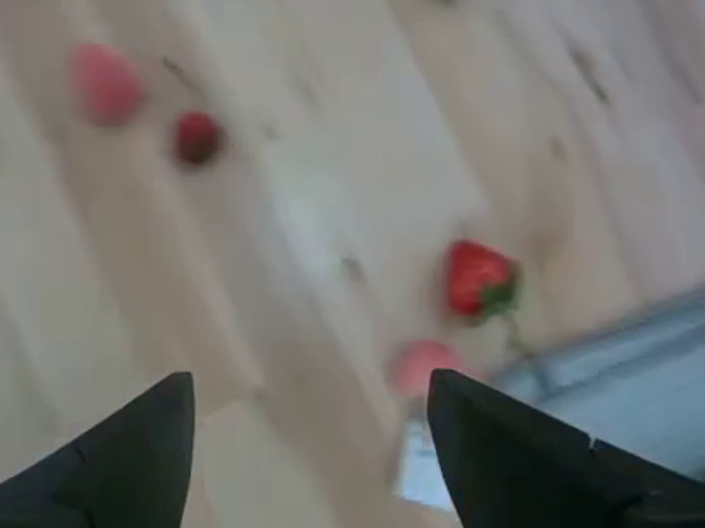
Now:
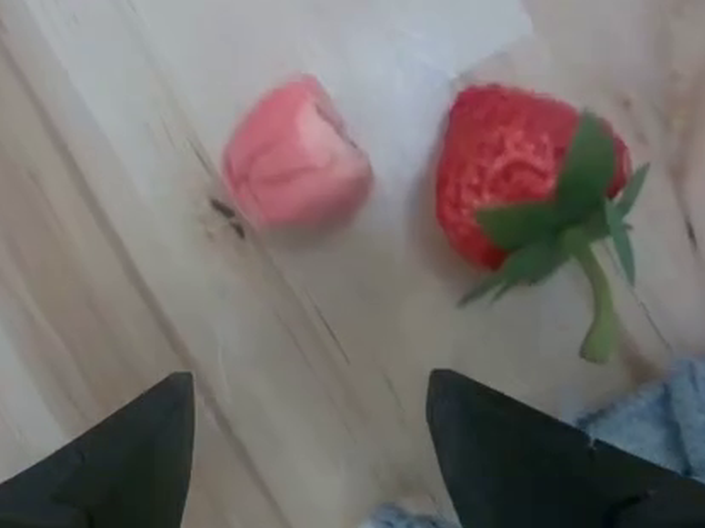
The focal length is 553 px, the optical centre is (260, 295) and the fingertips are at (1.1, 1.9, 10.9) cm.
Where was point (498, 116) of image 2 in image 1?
[475, 254]
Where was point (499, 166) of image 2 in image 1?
[480, 273]
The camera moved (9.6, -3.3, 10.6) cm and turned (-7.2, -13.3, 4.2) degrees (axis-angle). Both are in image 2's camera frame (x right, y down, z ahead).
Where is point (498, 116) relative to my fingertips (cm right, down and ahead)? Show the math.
In image 1: (475, 254)
Lens distortion: small
Corrected for the turn = (475, 254) rotated by (7.2, 13.3, -4.2) degrees = (640, 149)
Shift in x = 640 - 498 = 142 px
Pixels from centre = 640 - 260 = 380 px
Depth = (focal length · move right - pixels from centre · move ahead) / shift = (553 · 9.6 - 380 · 10.6) / 142 = (5308.8 - 4028) / 142 = 1280.8 / 142 = 9.0 cm
Right of the camera = (x - centre x) · depth / focal length = (498 - 260) · 9.0 / 553 = 3.9 cm
Down from the camera = (y - centre y) · depth / focal length = (116 - 295) · 9.0 / 553 = -2.9 cm
From the fingertips = (right, down, depth) - fingertips = (3.9, -2.9, 9.0) - (1.1, 1.9, 10.9) = (2.8, -4.8, -1.9) cm
Is that point where the fingertips would close? no
